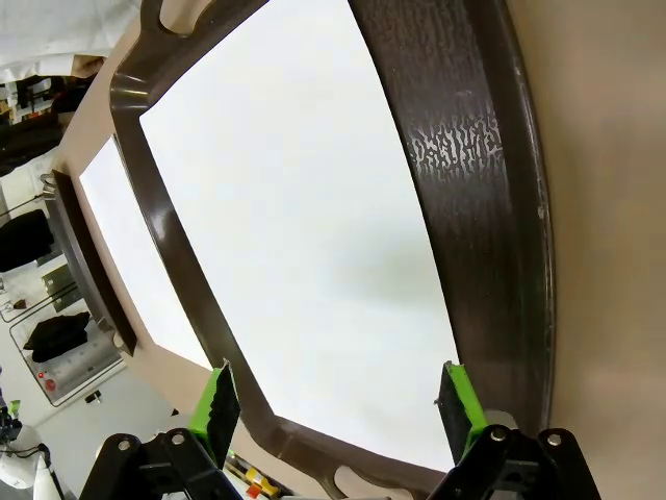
**in the picture how much farther away the spot at pixel <359, 342> is than the spot at pixel <398, 182>**
6.1 cm.

**Is the spot at pixel <119, 213> or is the spot at pixel <409, 224> the farther one from the camera?**
The spot at pixel <119, 213>.

**Depth to the spot at pixel <331, 63>, please.**
14.1 cm.

